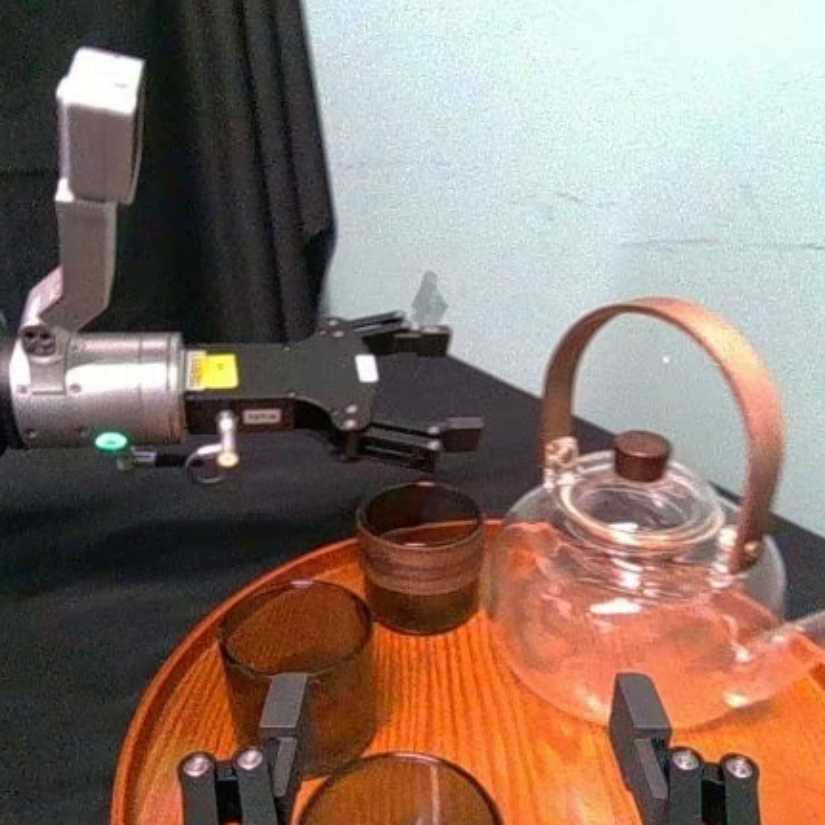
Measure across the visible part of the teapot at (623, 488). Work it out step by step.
True span ~ 18.6 cm
Edges: (565, 336), (711, 719)
Apparent span = sqrt((711 - 565)**2 + (719 - 336)**2) = 410 px
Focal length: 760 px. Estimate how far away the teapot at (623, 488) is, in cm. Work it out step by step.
Depth = focal length * true span / apparent span = 760 * 18.6 / 410 = 34.5 cm
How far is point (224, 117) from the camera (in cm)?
93.4
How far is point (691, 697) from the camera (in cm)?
32.7
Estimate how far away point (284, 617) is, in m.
0.356
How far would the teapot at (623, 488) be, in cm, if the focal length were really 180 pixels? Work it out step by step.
Depth = focal length * true span / apparent span = 180 * 18.6 / 410 = 8.2 cm
